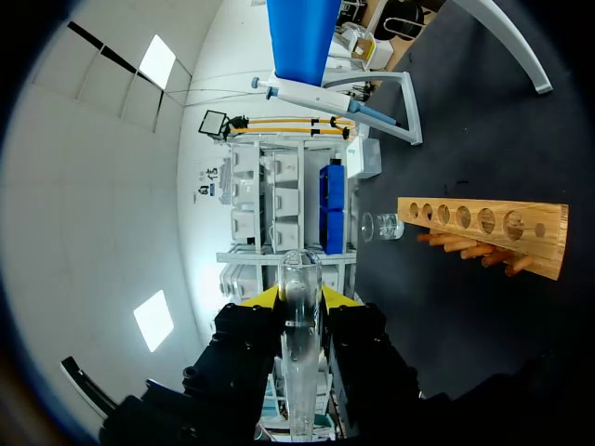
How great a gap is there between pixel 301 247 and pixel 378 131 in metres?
1.486

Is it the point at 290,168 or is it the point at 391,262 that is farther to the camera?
the point at 290,168

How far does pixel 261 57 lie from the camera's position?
2.157 m

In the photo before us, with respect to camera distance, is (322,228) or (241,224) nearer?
(241,224)

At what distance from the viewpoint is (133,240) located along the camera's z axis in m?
1.464

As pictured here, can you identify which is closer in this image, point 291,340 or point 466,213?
point 291,340

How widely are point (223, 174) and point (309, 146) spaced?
1.113 metres

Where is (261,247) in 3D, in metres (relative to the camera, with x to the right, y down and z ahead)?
(-0.427, 0.329, 2.060)

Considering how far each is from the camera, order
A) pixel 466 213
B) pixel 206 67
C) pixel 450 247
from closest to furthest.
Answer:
pixel 466 213
pixel 450 247
pixel 206 67

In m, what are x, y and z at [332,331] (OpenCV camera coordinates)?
(0.015, 0.056, 0.083)

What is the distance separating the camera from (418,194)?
0.334 m

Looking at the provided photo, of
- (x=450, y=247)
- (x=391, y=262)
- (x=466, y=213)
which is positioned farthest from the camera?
(x=391, y=262)

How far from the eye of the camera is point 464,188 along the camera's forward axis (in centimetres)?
20.8

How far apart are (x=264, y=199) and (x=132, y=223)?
60.53 inches

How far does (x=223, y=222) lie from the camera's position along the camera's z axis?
237.3 cm

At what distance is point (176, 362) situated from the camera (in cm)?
174.0

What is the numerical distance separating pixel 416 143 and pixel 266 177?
194.9 centimetres

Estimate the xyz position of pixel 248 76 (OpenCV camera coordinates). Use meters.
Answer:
(-0.749, -1.987, 2.188)

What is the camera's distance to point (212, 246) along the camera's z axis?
240.6 centimetres

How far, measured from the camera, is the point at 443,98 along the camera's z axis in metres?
0.212

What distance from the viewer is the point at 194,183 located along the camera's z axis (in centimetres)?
231.6

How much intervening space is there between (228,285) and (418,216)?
2054 millimetres

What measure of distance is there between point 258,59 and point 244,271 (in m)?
2.922
